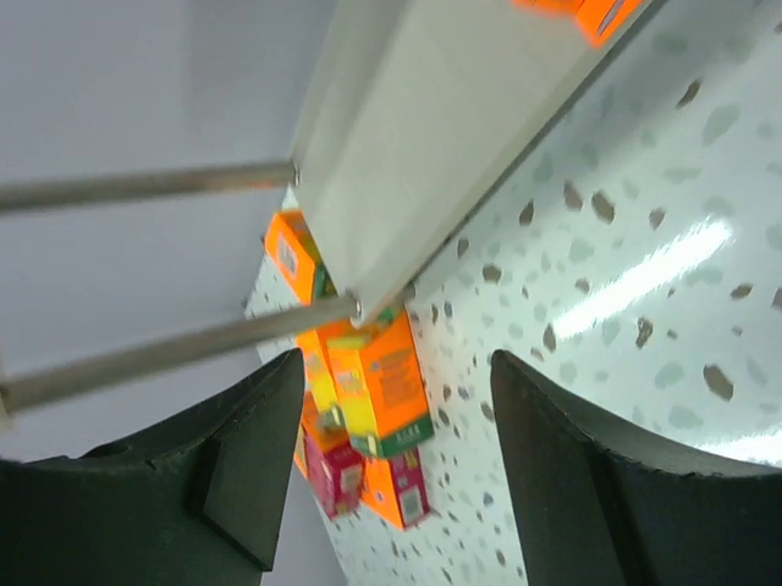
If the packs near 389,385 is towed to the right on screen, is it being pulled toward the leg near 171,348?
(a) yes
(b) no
b
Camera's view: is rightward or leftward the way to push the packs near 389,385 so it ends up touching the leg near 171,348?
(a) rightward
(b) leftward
b
